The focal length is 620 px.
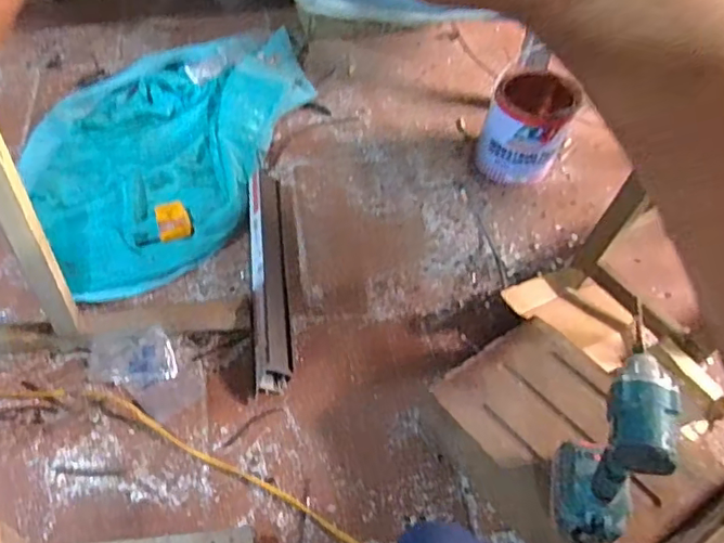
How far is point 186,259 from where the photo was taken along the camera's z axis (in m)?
1.157

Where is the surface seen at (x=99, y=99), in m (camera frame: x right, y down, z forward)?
(-0.624, -0.411, 1.395)

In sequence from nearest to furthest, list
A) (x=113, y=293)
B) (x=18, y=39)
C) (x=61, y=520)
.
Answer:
(x=61, y=520) → (x=113, y=293) → (x=18, y=39)

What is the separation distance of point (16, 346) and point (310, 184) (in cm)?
67.0

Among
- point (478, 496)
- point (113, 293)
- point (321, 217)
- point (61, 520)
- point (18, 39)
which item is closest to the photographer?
point (61, 520)

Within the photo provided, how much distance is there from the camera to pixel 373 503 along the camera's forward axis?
0.949m

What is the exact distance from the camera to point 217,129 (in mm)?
1360

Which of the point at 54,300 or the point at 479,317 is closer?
the point at 54,300

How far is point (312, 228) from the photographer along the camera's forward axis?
125.1cm

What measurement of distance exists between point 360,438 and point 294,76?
2.986ft

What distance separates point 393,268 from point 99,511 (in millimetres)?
681

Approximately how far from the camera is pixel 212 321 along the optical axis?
1.098 m

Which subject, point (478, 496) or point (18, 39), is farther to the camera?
point (18, 39)

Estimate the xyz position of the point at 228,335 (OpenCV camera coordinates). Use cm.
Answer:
(-24.2, 11.5, 108.5)

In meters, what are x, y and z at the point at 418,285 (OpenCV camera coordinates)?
(0.104, 0.027, 1.207)

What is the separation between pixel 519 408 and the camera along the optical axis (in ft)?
3.107

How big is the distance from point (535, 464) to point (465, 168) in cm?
70.5

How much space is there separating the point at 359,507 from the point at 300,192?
2.167 ft

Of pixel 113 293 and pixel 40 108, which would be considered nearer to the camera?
pixel 113 293

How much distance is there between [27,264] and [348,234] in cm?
62.6

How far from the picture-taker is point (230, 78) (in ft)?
4.806

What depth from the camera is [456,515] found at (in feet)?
3.152

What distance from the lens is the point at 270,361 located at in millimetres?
1022
